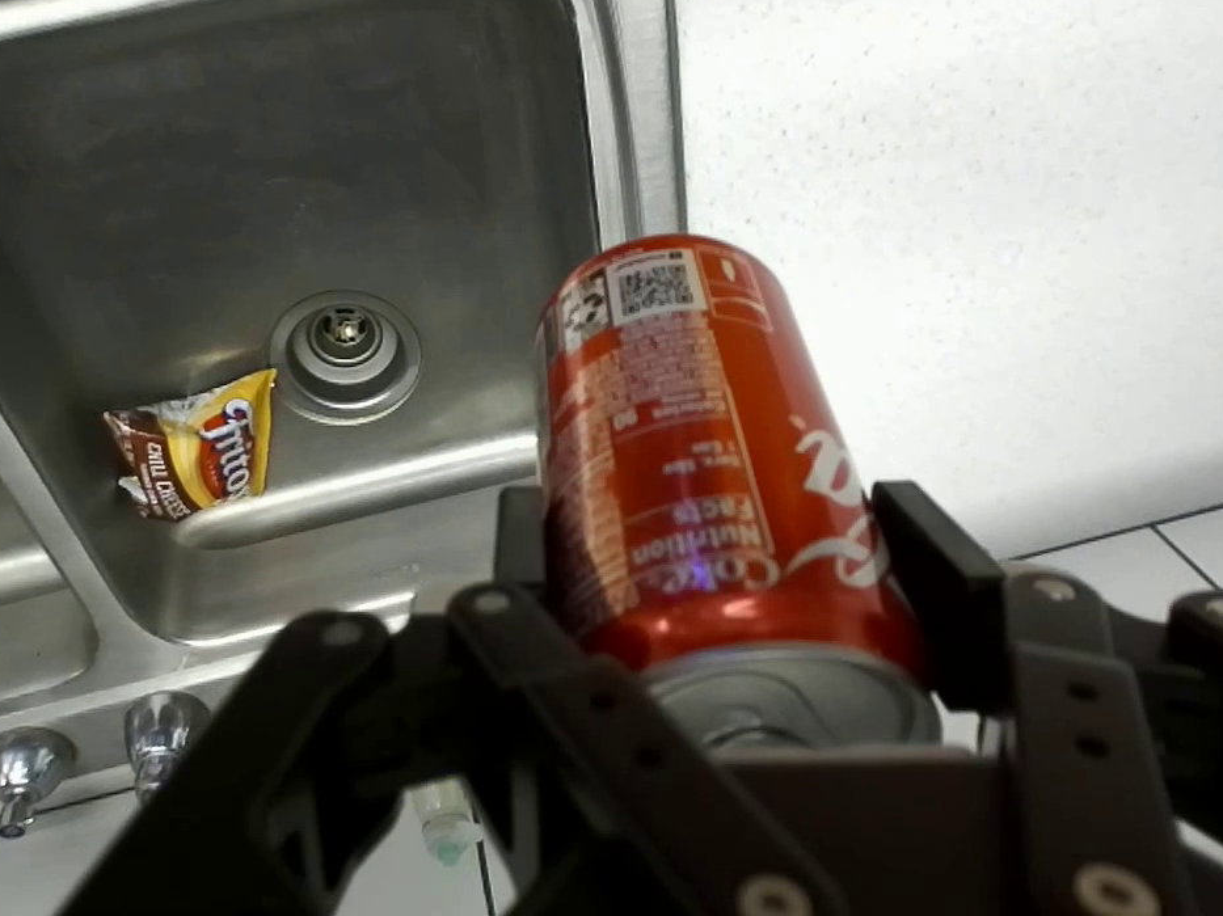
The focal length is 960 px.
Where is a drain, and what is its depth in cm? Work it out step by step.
Location: (342, 341)
Opposite edges: (271, 358), (420, 358)
Span in the image = 420 - 271 = 149 px
Real span: about 10.5 cm
Depth = focal length * real span / span in the image = 960 * 10.5 / 149 = 67.7 cm
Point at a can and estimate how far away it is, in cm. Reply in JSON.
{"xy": [715, 553], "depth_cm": 13.3}
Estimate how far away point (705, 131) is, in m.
0.529
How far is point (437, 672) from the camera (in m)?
0.117
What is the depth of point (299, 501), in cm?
73.8
